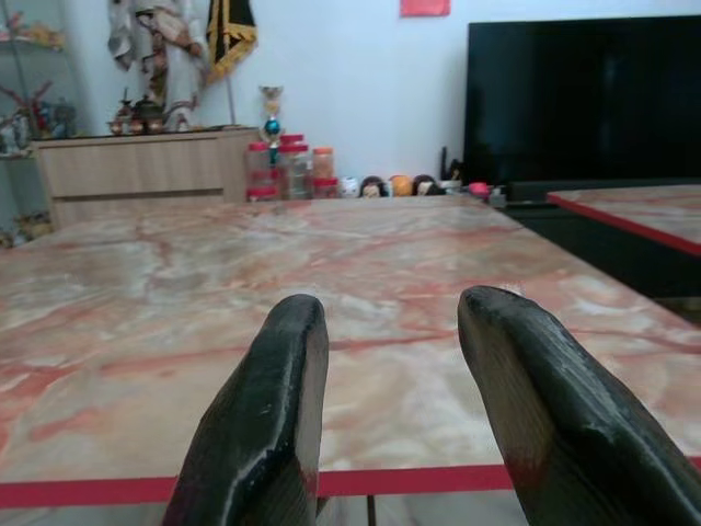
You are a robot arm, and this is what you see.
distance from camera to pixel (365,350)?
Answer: 37.6 centimetres
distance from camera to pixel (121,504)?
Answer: 25.1 centimetres
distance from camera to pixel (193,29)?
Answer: 159.4 centimetres
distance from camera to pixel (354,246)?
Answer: 68.7 centimetres
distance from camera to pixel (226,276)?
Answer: 57.0 centimetres
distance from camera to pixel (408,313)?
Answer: 44.2 centimetres
